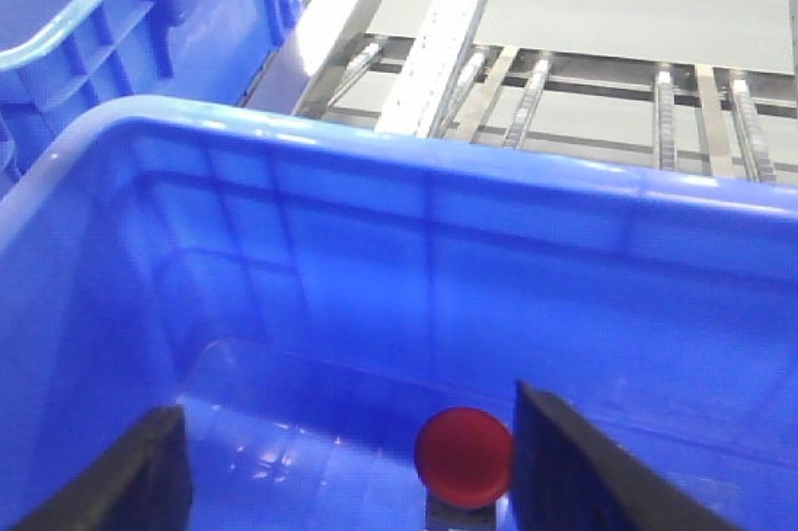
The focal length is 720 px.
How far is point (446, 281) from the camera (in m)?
0.300
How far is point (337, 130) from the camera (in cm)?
27.1
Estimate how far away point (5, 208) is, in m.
0.262
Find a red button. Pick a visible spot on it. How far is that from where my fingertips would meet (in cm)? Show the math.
Where the fingertips would meet: at (353, 452), depth: about 11.7 cm
Red button: at (463, 447), depth: about 27.5 cm
Forward = object depth - fingertip depth = 27.5 - 11.7 = 15.8 cm
Right of the fingertips: about 4.6 cm
Down from the fingertips: about 4.1 cm
Total distance = sqrt(forward^2 + right^2 + down^2) = sqrt(15.8^2 + 4.6^2 + 4.1^2) = 17.0 cm
